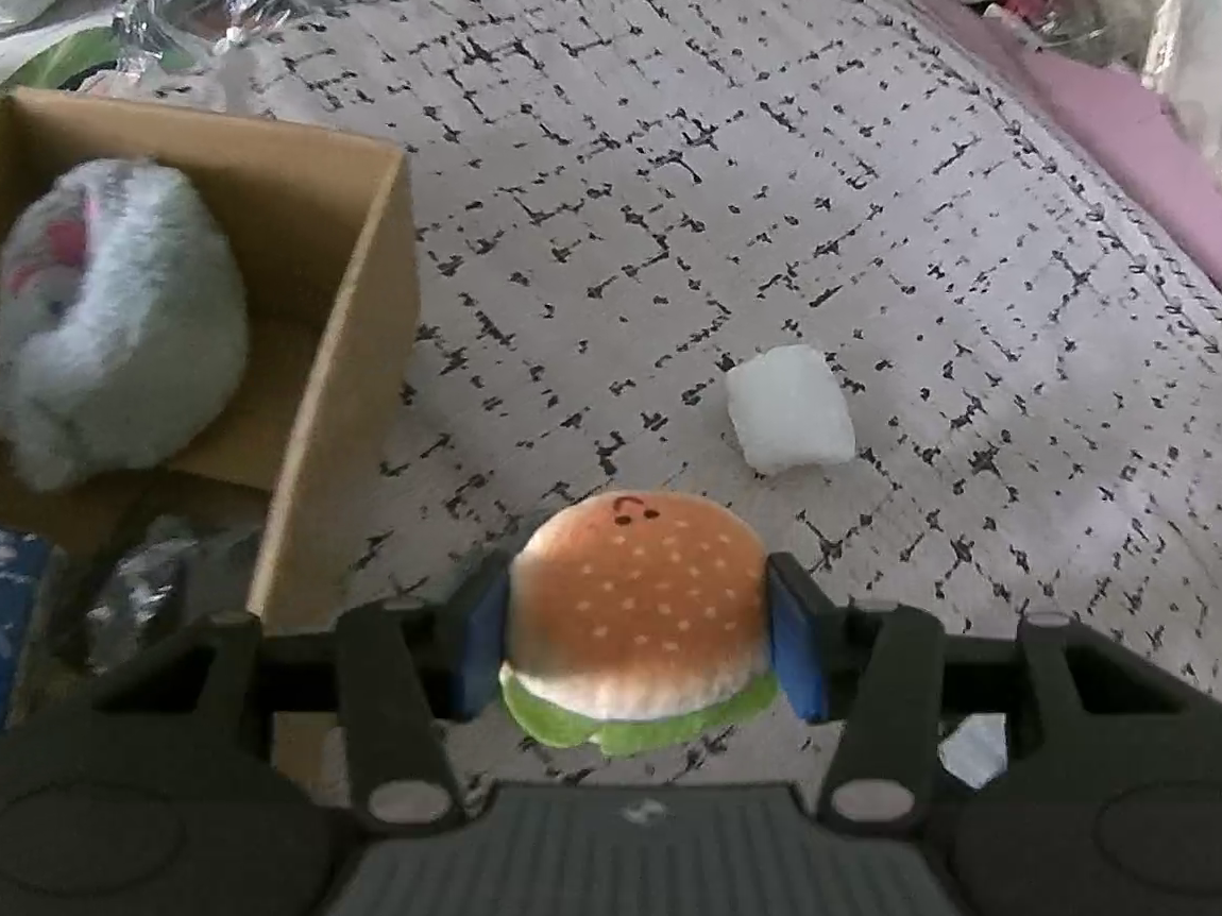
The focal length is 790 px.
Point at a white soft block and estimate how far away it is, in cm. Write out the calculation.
Position in the image: (791, 407)
Edges: (772, 347), (802, 467)
Span in pixels = √((802 - 772)² + (467 - 347)²) = 124 px
True span ≈ 4.5 cm
Distance = focal length × true span / span in pixels = 790 × 4.5 / 124 = 28.7 cm
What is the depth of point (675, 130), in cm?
37.4
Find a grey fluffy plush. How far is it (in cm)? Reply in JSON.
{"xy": [111, 333], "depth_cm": 18.1}
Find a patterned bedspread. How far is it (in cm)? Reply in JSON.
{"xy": [759, 152], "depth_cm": 37.8}
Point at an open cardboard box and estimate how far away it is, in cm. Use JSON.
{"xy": [339, 354], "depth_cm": 17.9}
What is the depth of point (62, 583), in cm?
19.1
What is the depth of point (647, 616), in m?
0.123
